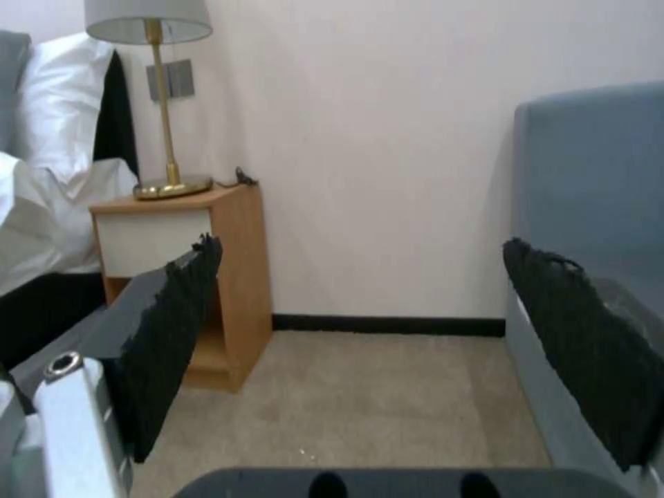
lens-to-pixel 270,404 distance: 0.945 m
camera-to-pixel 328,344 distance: 1.179 m
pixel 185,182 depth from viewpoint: 1.036 m
